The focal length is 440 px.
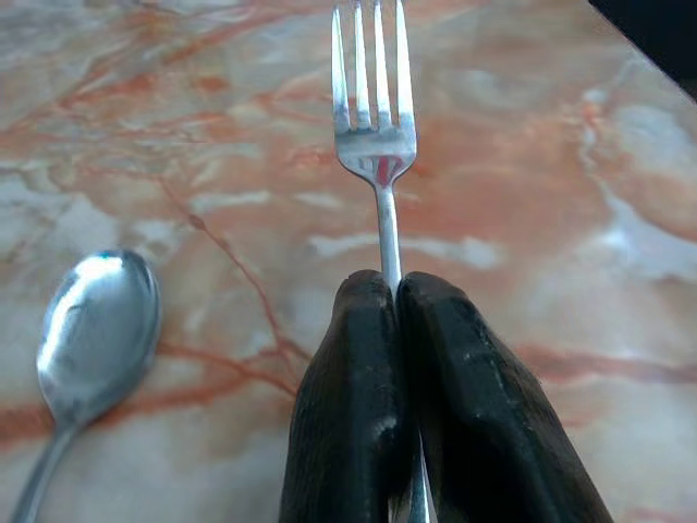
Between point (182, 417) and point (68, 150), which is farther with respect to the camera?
point (68, 150)

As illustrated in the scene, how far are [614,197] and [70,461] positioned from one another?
22.0 cm

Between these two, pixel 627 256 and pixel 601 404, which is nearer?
pixel 601 404

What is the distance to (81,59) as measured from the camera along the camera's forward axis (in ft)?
1.074

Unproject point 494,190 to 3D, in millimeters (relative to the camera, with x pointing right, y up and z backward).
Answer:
(65, 30, -192)

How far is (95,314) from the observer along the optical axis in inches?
5.74

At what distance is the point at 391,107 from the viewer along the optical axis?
139 mm

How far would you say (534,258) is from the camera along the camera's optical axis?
165 millimetres

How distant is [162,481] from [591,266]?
0.160 m

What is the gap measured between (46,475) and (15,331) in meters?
0.063

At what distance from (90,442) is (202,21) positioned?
1.099ft

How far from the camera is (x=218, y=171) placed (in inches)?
8.65

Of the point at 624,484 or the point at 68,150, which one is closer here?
the point at 624,484

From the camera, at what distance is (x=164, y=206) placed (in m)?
0.206

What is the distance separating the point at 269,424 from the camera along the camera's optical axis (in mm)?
134

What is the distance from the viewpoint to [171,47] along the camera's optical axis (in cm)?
32.6

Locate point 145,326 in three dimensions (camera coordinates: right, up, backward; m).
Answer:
(-0.069, -0.023, -0.149)

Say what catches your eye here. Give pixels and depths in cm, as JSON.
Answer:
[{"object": "fork", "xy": [376, 145], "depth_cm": 13.4}]
